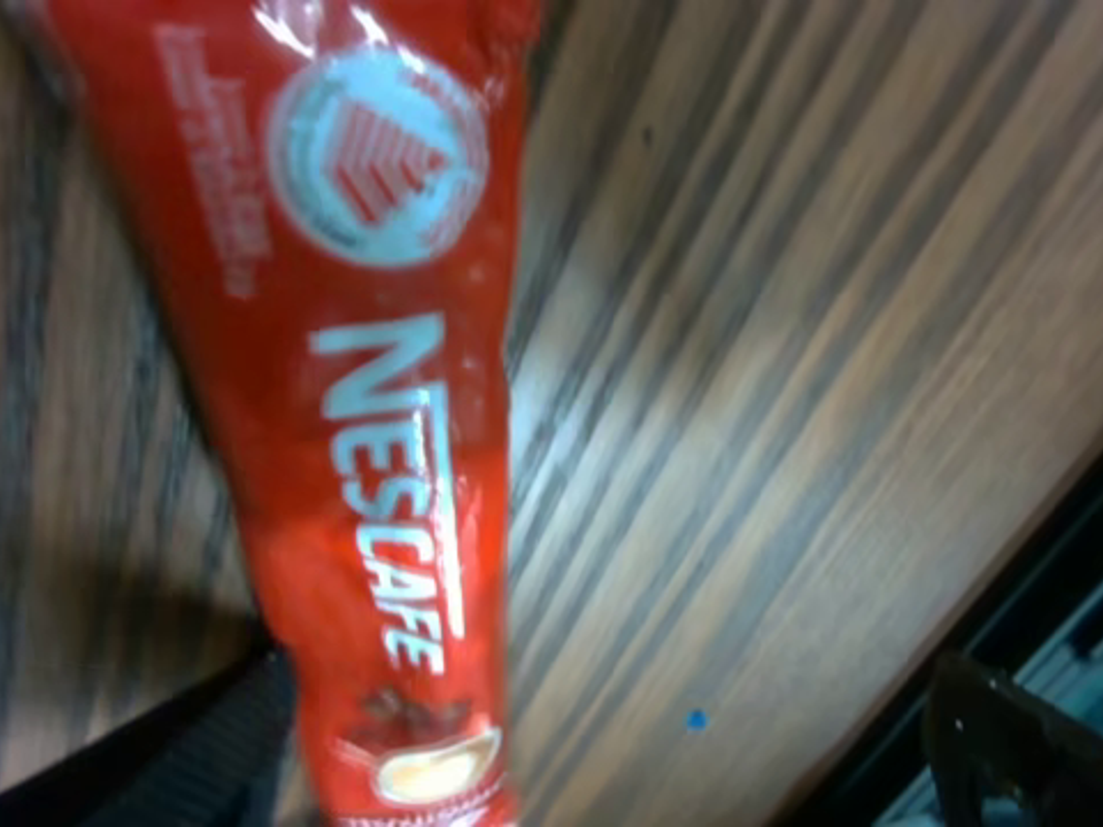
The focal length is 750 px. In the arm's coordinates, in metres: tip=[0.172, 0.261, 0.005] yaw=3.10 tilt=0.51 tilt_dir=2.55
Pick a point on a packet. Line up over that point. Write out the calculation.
Packet: at (304, 122)
Where the gripper would land: (548, 572)
Gap right in the picture ≈ -0.019 m
Gap up in the picture ≈ 0.068 m
Picture right, in the arm's axes = (cos(yaw), sin(yaw)) = (cos(3.10), sin(3.10)) = (-0.999, 0.042)
Picture up, in the arm's axes = (-sin(yaw), cos(yaw)) = (-0.042, -0.999)
Move = gap right × picture right + gap up × picture up = -0.019 × (-0.999, 0.042) + 0.068 × (-0.042, -0.999) = (0.016, -0.069) m
Target = tip + move = (0.172, 0.261) + (0.016, -0.069) = (0.188, 0.192) m
Length of the move = √(0.016² + (-0.069)²) = 0.071 m
Lined up before moving (within 0.02 m)? 0.071 ≥ 0.02, so no
